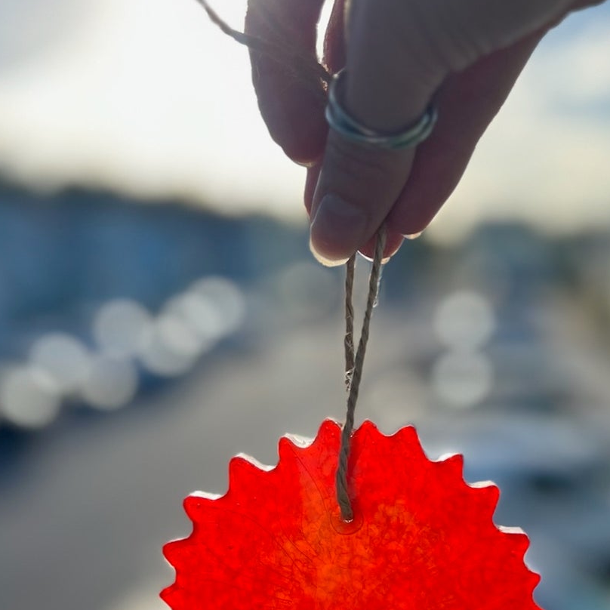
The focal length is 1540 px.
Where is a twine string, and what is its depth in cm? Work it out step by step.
Location: (355, 367)
Opposite edges: (343, 519), (381, 227)
Span in pixels = sqrt((381 - 343)^2 + (519 - 227)^2) = 294 px
Actual span ≈ 5.8 cm
Distance = focal length * actual span / span in pixels = 1540 * 5.8 / 294 = 30.4 cm
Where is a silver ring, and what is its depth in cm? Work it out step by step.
Location: (372, 136)
Opposite edges: (328, 111), (426, 139)
Span in pixels = sqrt((426 - 328)^2 + (139 - 111)^2) = 102 px
Actual span ≈ 1.9 cm
Distance = focal length * actual span / span in pixels = 1540 * 1.9 / 102 = 28.7 cm
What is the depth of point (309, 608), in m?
0.310
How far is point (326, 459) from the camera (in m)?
0.315
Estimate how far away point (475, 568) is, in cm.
30.9
